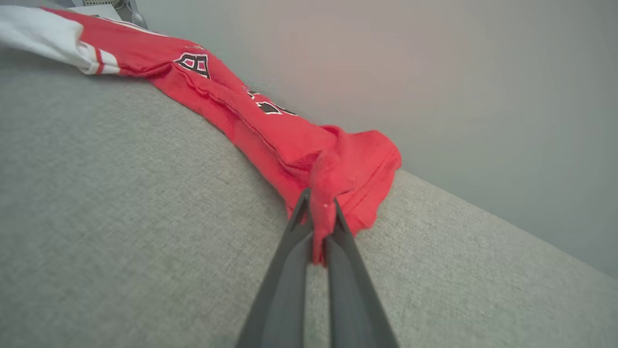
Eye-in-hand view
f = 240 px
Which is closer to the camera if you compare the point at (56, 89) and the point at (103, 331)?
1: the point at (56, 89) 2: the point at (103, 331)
2
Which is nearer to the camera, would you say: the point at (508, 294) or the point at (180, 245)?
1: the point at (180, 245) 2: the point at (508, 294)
1
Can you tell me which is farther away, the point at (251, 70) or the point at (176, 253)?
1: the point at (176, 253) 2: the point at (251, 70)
2
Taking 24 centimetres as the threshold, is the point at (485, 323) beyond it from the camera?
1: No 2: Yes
1
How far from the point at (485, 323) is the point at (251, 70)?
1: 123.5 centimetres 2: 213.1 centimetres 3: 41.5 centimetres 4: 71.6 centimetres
3
